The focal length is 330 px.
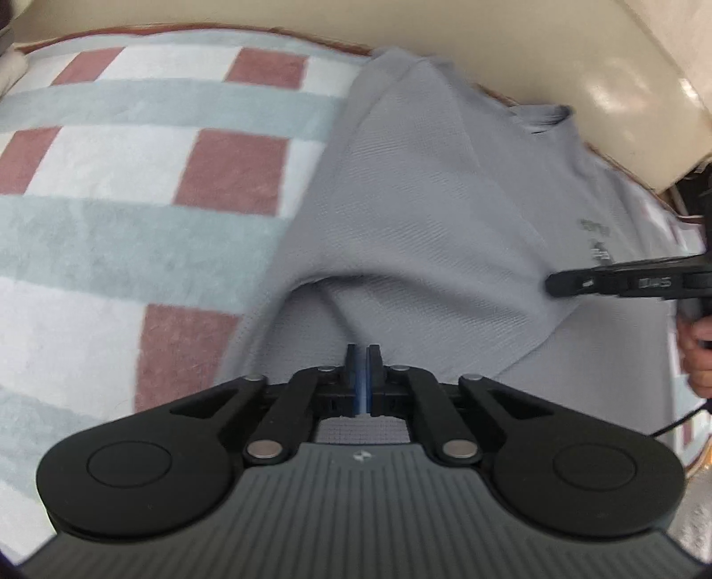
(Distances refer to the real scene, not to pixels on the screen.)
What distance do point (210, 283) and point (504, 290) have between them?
198 millimetres

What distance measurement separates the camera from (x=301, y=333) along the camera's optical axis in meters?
0.175

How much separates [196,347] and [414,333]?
12.4 centimetres

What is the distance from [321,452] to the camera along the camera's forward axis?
0.063m

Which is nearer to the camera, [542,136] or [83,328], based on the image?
[83,328]

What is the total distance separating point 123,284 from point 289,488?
0.512ft

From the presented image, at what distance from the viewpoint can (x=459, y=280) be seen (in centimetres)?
21.8

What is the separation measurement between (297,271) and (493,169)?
206 millimetres

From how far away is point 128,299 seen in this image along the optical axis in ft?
0.483

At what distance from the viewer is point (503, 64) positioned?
0.312 meters

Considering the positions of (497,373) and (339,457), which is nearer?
(339,457)

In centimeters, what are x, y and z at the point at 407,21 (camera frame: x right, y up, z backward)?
(4.8, 28.9, -27.4)

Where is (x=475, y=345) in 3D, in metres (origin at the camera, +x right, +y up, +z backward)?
(0.076, -0.038, -0.213)

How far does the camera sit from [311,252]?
18.8 centimetres

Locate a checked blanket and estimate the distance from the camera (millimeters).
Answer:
(133, 187), 169 millimeters

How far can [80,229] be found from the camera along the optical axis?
147 millimetres

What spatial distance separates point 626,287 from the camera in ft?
0.640
